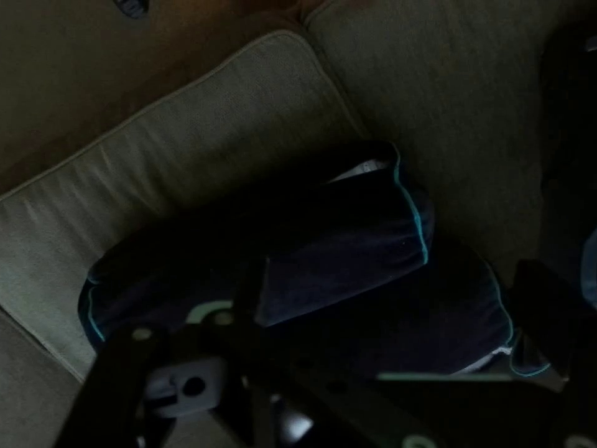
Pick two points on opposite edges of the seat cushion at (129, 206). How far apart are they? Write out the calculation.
Real size ≈ 56.3 cm
Opposite edges: (7, 311), (312, 50)
Apparent size = √((312 - 7)² + (311 - 50)²) = 401 px
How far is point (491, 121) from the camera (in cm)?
60.2
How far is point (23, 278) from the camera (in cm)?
64.2
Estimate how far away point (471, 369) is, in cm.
60.8
